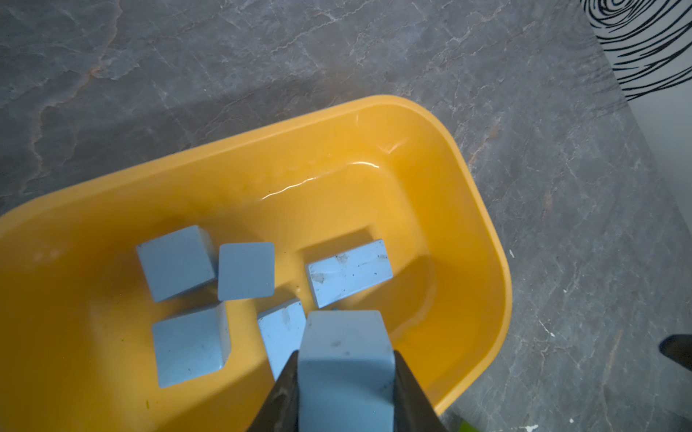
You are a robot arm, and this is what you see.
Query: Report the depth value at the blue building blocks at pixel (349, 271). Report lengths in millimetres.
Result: Estimated at 173 mm.
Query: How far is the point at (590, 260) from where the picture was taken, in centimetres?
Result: Close to 28.9 cm.
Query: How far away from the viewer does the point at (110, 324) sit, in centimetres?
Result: 13.9 cm from the camera.
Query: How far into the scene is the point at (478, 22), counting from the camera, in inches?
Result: Depth: 11.4 in.
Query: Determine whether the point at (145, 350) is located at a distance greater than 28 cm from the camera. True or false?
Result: False.
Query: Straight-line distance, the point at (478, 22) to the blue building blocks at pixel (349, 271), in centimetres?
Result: Roughly 31.5 cm.
